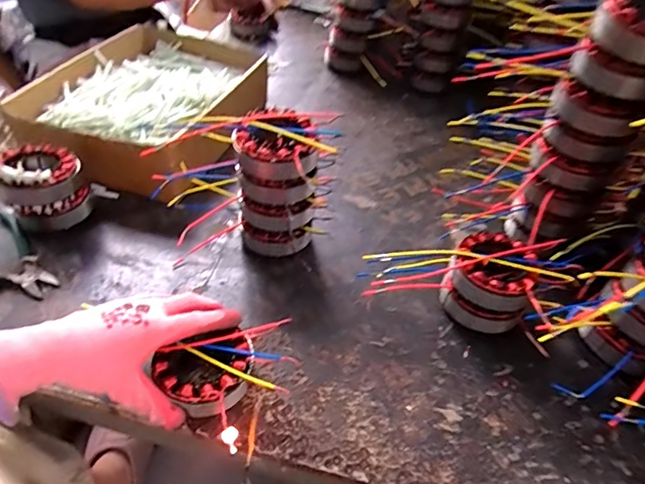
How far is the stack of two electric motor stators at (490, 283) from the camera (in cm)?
49.4
